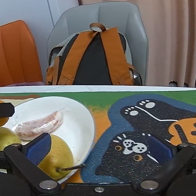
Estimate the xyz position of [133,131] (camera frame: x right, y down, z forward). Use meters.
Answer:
(0.059, 0.057, 0.280)

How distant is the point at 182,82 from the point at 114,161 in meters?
1.471

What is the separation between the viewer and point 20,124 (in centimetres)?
30.6

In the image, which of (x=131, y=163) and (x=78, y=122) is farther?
(x=78, y=122)

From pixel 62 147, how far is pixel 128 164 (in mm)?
99

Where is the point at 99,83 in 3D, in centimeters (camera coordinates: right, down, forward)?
(0.7, -5.0, 59.7)

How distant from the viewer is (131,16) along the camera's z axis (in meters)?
0.627

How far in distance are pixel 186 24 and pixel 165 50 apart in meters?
0.301

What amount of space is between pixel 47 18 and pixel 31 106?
0.791 m

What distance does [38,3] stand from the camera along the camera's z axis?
0.867 meters

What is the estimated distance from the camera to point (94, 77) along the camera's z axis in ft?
1.987

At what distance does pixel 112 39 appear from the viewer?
613mm

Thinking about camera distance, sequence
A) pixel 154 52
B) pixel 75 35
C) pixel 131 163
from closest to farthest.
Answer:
pixel 131 163
pixel 75 35
pixel 154 52

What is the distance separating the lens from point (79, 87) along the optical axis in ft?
1.386

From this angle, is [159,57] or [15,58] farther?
[159,57]

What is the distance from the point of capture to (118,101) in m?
0.352

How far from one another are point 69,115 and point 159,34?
49.06 inches

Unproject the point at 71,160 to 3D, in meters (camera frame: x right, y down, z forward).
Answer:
(-0.032, 0.074, 0.194)

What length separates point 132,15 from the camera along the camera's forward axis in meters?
0.623

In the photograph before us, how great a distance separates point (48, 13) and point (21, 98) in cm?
70.0

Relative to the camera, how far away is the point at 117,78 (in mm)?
589

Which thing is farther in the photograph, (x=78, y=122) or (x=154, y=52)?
(x=154, y=52)

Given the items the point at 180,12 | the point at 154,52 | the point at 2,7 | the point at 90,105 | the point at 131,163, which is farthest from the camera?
the point at 154,52
